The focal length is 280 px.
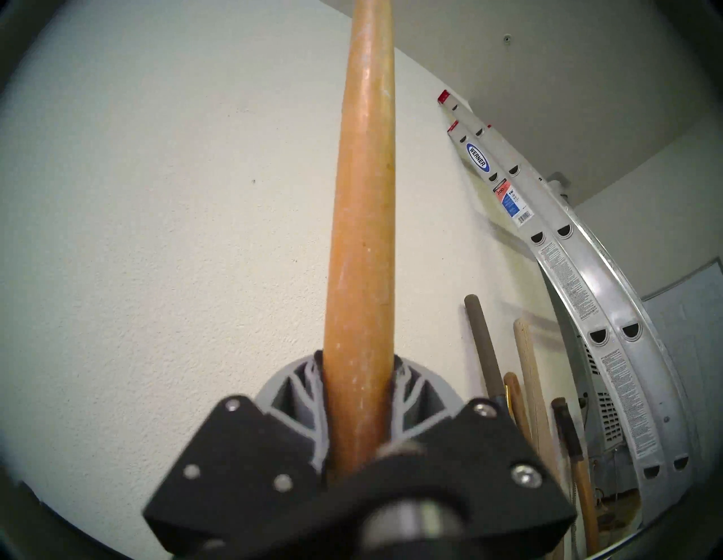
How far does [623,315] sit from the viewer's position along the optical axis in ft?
1.596

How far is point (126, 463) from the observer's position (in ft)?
0.758

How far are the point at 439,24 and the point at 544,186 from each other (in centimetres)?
122.1

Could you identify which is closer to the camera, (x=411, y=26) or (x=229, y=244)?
(x=229, y=244)

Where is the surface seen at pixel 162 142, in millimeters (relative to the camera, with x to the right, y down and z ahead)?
(-339, -235, 417)

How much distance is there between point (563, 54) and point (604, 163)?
1.142 meters

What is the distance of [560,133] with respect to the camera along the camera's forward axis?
5.843ft

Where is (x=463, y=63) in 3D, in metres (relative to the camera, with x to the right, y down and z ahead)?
(0.621, -1.277, 1.450)

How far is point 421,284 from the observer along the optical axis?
620mm

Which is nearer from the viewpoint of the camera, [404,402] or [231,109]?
[404,402]

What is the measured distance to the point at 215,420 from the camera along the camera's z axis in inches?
2.84

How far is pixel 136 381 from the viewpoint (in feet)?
0.903

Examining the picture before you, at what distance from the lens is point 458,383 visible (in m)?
0.548

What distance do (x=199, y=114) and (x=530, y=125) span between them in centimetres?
214.8

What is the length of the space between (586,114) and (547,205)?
1670 millimetres

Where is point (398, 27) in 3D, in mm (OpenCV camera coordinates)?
(211, -1354, 1280)

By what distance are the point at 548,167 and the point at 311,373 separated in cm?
273.5

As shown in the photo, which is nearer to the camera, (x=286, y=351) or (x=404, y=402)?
(x=404, y=402)

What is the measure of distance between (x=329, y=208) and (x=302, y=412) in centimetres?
51.6

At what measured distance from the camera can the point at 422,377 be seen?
0.331ft

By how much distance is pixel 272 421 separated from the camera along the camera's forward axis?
0.074 meters

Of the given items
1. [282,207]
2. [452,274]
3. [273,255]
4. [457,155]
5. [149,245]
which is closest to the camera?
[149,245]

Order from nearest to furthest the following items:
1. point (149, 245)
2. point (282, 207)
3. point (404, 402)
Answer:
point (404, 402) → point (149, 245) → point (282, 207)
